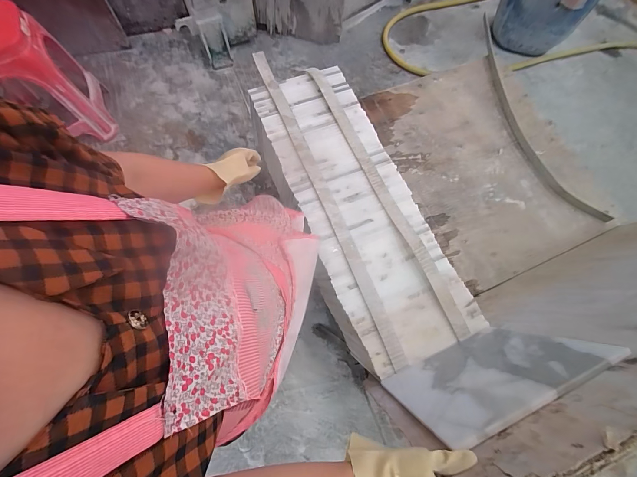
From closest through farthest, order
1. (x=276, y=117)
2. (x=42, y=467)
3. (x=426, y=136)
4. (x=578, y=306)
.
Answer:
(x=42, y=467) → (x=578, y=306) → (x=276, y=117) → (x=426, y=136)

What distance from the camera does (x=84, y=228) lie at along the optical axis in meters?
0.186

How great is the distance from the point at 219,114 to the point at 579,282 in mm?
1611

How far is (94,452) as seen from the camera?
15.3 cm

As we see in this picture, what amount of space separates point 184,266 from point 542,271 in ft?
3.860

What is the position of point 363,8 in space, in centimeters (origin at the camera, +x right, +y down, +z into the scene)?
(27.8, -142.1, 185.5)

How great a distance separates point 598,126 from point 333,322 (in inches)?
70.82

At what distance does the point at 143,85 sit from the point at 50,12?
46.1 cm

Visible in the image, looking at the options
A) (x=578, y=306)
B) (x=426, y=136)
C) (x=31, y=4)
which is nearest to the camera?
(x=578, y=306)

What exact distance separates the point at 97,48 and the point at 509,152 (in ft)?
7.049

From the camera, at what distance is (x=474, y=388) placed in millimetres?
498

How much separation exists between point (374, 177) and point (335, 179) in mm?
113

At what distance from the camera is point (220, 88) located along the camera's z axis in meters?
1.613

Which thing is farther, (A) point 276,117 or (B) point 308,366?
(B) point 308,366

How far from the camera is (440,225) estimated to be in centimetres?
114.8

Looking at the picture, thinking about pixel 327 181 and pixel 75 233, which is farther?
pixel 327 181

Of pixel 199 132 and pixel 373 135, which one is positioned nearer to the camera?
pixel 373 135

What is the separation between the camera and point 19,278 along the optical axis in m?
0.142

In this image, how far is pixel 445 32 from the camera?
1825mm

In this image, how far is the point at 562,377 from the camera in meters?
0.437

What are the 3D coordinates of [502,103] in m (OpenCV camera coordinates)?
(0.826, -0.604, 1.351)

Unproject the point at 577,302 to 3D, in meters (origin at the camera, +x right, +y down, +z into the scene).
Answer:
(0.593, 0.146, 0.690)

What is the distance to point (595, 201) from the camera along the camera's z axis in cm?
119.3
